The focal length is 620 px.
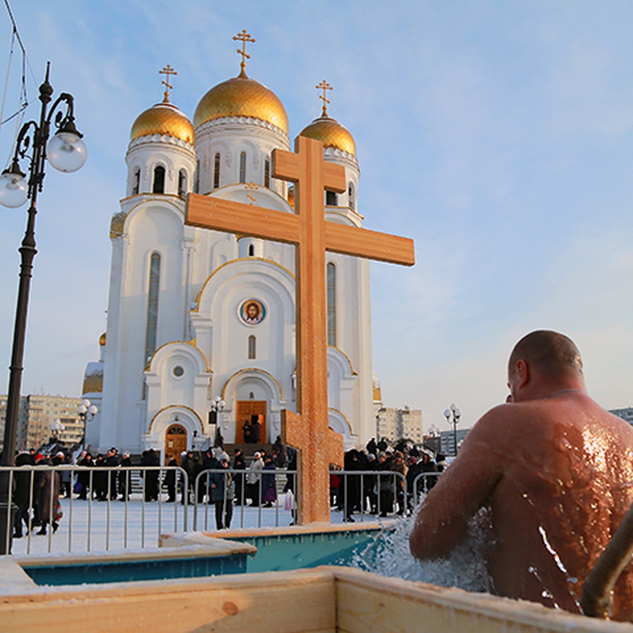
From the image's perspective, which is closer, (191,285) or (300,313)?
(300,313)

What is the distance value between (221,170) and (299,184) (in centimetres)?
2875

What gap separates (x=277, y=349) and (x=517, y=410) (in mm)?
26107

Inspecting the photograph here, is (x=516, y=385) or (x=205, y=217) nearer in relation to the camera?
(x=516, y=385)

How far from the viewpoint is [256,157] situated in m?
32.4

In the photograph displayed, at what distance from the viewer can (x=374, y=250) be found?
16.6 ft

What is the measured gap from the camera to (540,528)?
193cm

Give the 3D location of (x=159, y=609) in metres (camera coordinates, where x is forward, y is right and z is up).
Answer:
(1.49, -0.38, -0.71)

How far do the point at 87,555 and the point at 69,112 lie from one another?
258 inches

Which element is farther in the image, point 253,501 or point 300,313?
point 253,501

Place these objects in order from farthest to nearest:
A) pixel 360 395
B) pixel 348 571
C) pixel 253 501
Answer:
pixel 360 395 > pixel 253 501 > pixel 348 571

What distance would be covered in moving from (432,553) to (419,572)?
21cm

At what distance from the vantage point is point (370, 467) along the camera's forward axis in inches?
524

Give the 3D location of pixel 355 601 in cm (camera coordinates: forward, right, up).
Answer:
(162, 10, -75)

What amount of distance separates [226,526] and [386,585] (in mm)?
10022

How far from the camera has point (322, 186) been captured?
16.4ft

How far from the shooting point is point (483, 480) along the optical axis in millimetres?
2039

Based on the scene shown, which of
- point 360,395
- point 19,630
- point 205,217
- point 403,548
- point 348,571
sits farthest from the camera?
point 360,395

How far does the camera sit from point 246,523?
12.3 m

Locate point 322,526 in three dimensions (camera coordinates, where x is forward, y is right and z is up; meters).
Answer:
(4.11, 0.04, -1.40)

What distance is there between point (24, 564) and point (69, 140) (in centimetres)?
591

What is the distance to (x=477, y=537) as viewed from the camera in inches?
83.0

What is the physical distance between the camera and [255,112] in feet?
107
